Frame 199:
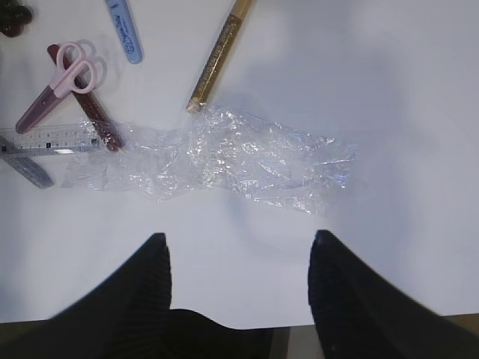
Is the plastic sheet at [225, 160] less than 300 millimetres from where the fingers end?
yes
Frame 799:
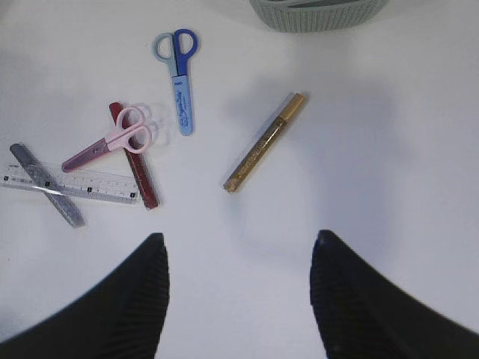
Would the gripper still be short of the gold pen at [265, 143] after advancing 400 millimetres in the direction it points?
no
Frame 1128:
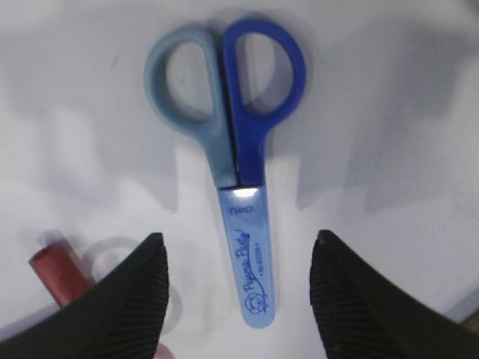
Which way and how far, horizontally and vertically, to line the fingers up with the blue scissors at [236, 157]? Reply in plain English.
Needs 0 millimetres left and 22 millimetres up to point at the blue scissors at [236, 157].
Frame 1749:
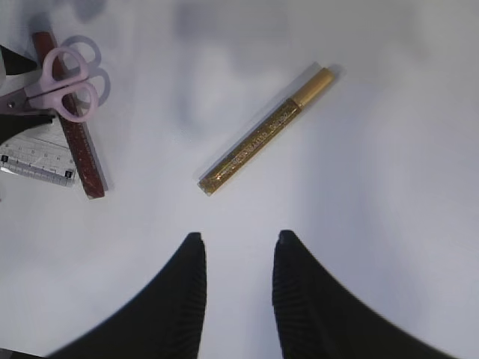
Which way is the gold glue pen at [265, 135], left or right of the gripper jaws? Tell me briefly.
Right, I think.
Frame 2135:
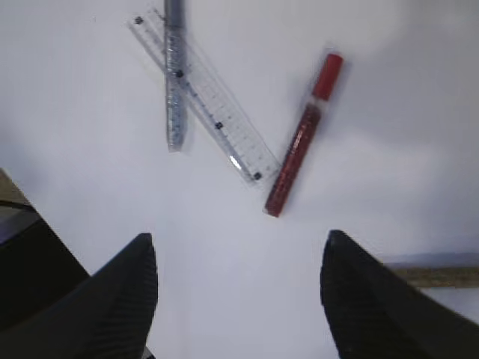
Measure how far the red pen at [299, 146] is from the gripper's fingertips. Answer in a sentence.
I'd put it at 171 millimetres.
